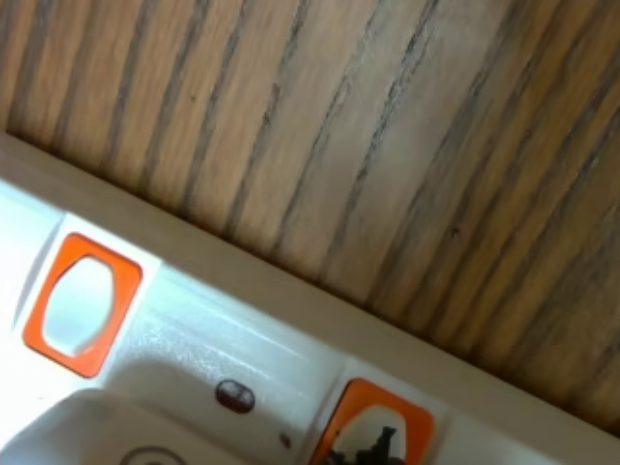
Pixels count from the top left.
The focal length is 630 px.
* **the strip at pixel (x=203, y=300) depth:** 4.1 inches.
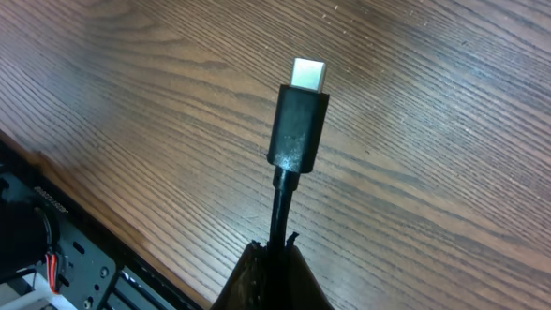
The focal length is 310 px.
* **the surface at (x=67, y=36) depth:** 12.1 inches.
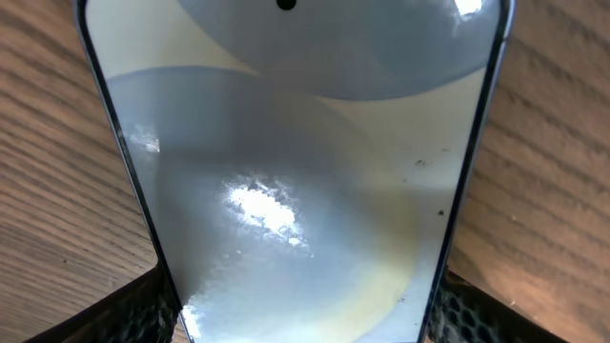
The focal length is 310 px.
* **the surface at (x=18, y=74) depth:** 2.7 inches.
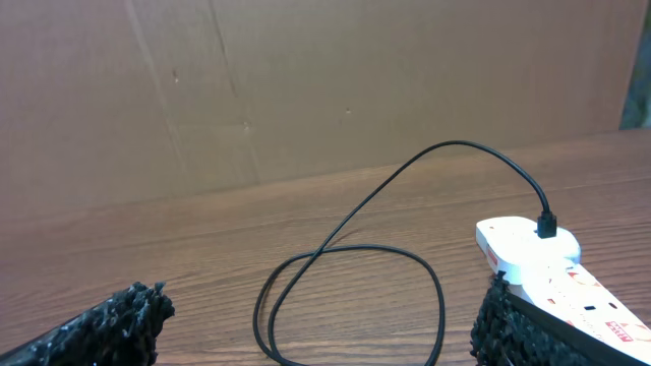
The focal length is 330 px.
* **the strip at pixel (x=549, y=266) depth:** 10.9 inches.
